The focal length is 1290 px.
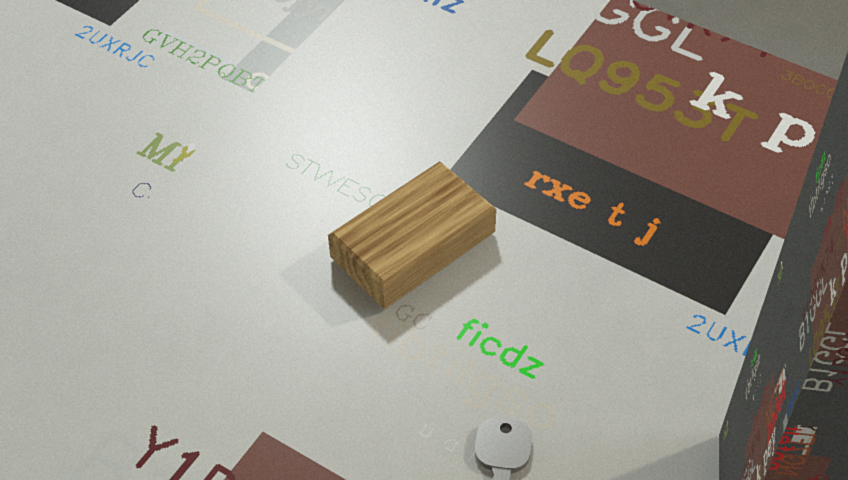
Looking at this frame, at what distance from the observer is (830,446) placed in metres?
0.32

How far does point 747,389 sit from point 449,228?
12.8 centimetres

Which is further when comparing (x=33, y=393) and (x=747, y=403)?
(x=33, y=393)

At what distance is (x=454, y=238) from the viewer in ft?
1.51

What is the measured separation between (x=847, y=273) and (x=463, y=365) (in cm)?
19.5

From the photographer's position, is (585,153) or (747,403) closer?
(747,403)

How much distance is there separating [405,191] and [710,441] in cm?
14.0

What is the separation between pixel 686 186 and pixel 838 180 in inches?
8.17

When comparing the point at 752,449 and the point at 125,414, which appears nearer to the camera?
the point at 752,449

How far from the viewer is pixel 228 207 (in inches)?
19.23

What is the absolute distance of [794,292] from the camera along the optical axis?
1.055ft

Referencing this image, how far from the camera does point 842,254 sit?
0.897 feet

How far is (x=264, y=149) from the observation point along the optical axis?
507mm

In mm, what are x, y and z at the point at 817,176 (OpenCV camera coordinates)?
(94, -15, 308)

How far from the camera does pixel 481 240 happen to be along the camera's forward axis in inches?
18.68

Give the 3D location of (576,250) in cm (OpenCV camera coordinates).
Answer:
(5.6, 0.4, 47.4)

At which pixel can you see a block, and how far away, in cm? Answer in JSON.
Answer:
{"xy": [412, 234], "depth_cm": 45.9}

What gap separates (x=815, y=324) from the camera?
0.29m
